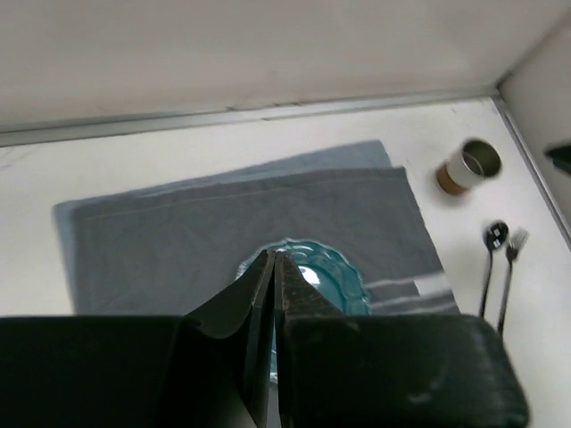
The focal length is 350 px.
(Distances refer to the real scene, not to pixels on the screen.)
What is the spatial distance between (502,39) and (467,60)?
63mm

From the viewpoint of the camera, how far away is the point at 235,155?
0.567 meters

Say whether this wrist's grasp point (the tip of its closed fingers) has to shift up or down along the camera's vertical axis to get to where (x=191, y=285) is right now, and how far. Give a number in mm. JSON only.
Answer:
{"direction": "down", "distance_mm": 75}

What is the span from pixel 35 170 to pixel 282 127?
1.240 ft

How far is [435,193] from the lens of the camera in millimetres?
626

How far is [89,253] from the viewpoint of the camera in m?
0.462

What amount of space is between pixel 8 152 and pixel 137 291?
0.278 meters

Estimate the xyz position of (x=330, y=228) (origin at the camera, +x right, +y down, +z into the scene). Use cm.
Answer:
(6.7, 1.5, 55.0)

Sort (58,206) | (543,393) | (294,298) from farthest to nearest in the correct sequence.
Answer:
(543,393) > (58,206) > (294,298)

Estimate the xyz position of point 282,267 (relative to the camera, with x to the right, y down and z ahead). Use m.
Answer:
(-0.002, 0.016, 0.120)

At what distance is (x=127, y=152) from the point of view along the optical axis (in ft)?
1.736

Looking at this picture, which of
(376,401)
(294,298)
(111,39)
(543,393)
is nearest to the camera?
(376,401)

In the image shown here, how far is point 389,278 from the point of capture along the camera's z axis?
54.1 cm

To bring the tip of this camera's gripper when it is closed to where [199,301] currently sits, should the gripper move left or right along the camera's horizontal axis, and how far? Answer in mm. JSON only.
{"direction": "left", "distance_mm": 114}

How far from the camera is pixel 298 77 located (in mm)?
583

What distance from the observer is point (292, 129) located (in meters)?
0.608

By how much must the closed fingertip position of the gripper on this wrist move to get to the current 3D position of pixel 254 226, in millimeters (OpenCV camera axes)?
(-44, -6, 377)

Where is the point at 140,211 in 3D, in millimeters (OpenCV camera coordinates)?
(-209, -10, 493)

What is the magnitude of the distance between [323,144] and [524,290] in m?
0.429

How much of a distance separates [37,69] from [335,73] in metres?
0.436

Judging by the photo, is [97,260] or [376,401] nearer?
[376,401]

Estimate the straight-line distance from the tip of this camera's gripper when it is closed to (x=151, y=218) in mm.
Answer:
392

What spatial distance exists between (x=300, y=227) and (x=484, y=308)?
331 millimetres

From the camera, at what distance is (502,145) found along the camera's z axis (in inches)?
27.79

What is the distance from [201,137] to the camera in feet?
1.855

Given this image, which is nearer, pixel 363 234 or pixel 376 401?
pixel 376 401

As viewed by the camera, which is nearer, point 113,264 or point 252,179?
point 113,264
